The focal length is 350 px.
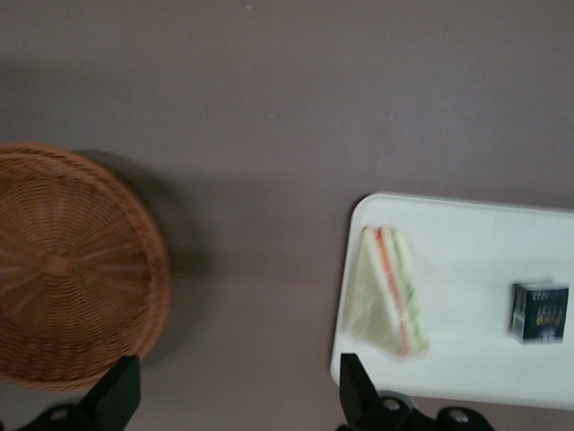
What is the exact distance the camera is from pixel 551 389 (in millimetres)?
472

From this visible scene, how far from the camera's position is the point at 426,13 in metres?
0.40

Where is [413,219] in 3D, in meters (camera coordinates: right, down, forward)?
(0.154, 0.000, 0.434)

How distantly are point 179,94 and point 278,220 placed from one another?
191 mm

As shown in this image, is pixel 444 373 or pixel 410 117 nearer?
pixel 410 117

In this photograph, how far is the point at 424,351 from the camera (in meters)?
0.46

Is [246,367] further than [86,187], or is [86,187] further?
[246,367]

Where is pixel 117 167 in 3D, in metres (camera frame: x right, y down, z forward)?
(-0.211, -0.064, 0.424)

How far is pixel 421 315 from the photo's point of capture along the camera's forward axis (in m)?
0.45

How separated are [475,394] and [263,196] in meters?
0.39

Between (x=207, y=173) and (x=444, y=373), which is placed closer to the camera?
(x=207, y=173)

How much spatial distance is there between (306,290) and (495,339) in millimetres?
261

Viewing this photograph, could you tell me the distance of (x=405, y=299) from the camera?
1.472 feet

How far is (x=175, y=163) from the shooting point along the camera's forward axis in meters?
0.42

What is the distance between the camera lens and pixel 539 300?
0.43 m

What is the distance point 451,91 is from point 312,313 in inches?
12.76

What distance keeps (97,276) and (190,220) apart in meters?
0.14

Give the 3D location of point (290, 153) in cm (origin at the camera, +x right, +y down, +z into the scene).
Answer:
(0.1, -8.1, 42.4)

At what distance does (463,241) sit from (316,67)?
0.918 ft

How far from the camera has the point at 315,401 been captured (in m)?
0.48

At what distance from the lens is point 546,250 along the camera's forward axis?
1.438 ft
